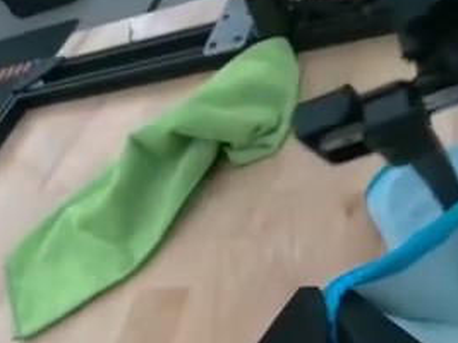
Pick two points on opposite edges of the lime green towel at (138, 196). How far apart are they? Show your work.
Real span ≈ 33.5 cm
Edges: (11, 304), (297, 63)
Span in the image = sqrt((297 - 11)^2 + (304 - 63)^2) = 374 px
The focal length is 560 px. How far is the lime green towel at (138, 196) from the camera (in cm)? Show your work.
Distance = focal length * real span / span in the image = 560 * 33.5 / 374 = 50.2 cm
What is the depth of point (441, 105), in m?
0.27
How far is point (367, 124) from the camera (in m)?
0.26
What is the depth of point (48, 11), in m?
3.53
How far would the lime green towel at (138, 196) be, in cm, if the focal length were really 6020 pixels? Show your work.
Distance = focal length * real span / span in the image = 6020 * 33.5 / 374 = 539.2 cm
